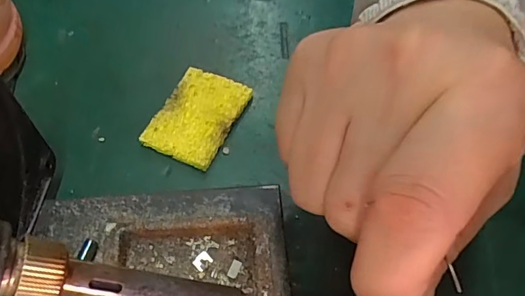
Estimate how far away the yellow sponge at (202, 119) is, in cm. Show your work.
Opposite edges: (222, 76), (170, 158)
Physical size ≈ 5.3 cm
Apparent size = √((222 - 170)² + (158 - 76)²) = 97 px
Focal length ≈ 460 px
Depth = focal length × physical size / apparent size = 460 × 5.3 / 97 = 25.1 cm
